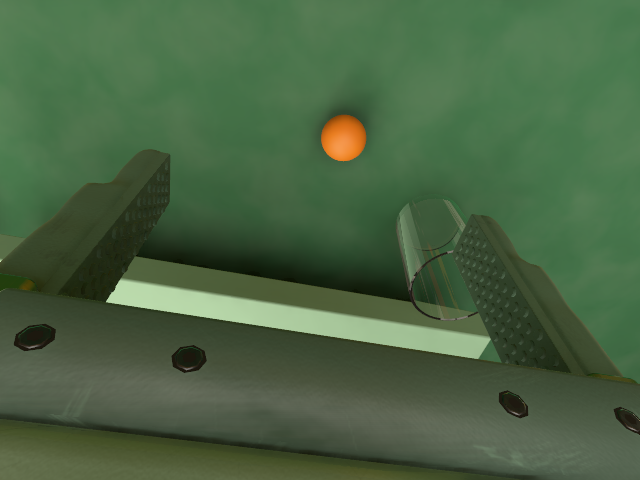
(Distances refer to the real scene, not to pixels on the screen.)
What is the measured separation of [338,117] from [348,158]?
3.0 cm

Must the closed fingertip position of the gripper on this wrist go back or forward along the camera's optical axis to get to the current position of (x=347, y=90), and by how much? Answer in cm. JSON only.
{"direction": "forward", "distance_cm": 14.9}

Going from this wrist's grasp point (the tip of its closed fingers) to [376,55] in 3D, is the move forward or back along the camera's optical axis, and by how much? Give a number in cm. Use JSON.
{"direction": "forward", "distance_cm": 13.6}

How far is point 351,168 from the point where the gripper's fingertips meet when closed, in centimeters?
19.1

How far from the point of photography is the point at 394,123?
315mm

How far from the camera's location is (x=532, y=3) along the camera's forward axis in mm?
271

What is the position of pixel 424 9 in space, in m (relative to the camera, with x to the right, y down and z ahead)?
(0.070, -0.155, 0.273)

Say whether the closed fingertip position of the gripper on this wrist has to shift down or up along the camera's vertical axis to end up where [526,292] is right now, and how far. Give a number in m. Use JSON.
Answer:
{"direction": "down", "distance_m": 0.027}

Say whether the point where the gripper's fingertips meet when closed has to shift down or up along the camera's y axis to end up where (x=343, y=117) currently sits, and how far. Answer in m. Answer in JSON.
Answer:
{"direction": "up", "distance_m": 0.076}

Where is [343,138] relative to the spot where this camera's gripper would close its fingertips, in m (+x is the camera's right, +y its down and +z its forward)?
(0.016, -0.060, 0.136)

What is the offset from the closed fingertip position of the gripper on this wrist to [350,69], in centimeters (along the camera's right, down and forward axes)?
(2.1, -11.1, 14.1)

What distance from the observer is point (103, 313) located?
0.06 m

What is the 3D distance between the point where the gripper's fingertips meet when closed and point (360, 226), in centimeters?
21.8

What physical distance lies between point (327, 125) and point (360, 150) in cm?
3.0

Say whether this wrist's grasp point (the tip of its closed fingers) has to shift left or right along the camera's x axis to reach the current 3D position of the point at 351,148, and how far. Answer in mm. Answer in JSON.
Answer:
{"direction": "right", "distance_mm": 22}

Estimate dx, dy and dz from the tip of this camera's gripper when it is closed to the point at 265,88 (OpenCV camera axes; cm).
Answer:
(-4.1, -10.0, 14.8)

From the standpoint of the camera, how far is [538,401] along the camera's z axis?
0.07 m

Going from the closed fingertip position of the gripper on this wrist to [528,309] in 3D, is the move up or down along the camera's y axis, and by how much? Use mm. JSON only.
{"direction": "down", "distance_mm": 31}

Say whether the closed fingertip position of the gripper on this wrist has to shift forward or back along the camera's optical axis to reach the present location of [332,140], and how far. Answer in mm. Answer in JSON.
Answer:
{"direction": "forward", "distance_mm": 138}

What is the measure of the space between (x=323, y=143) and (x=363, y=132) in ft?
0.10
